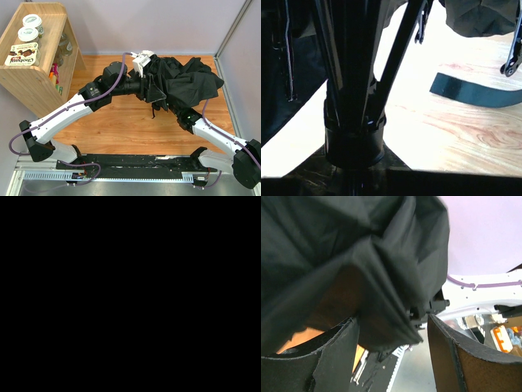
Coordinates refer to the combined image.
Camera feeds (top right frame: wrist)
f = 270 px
**Question:** Estimate the distance from the camera to the black runner at pixel <354, 138>. No need to be exact. Say it as you would aloud.
**Answer:** three inches

**Question:** The strap at pixel <489, 90> — depth? No need to be exact. Say it as you would aloud.
**Answer:** fourteen inches

**Question:** Order the point at <471, 54> and the point at <465, 137> by distance to the camera: which is closest?
**Answer:** the point at <465, 137>

**Question:** Is it more than 30 inches from the camera to the point at <430, 114>?
**Answer:** no

**Question:** Let me know the depth of the point at <475, 96>. No need to be exact. Say it as you would aloud.
**Answer:** fourteen inches

